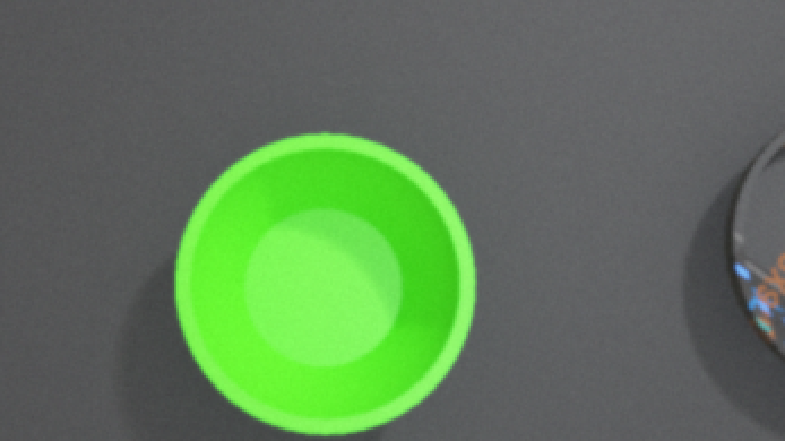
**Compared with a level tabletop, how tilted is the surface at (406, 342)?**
60 degrees

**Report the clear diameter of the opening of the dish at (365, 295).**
7.7 centimeters

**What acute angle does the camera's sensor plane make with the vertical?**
81 degrees

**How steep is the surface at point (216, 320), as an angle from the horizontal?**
63 degrees

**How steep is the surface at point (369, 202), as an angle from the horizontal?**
59 degrees

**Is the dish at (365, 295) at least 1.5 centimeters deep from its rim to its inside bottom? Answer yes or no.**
yes

